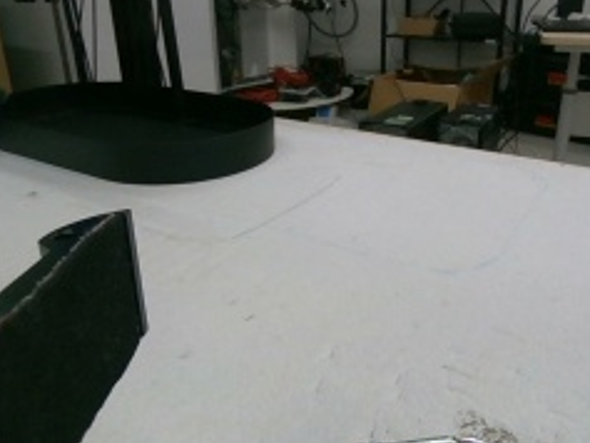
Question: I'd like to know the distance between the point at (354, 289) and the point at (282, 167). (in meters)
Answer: It's about 0.182 m.

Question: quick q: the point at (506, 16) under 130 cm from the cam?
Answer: No.

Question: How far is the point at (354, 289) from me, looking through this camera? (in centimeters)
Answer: Roughly 25.0 cm.

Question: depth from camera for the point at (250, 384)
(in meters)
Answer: 0.197 m from the camera.

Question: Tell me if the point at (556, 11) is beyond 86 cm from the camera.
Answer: Yes.

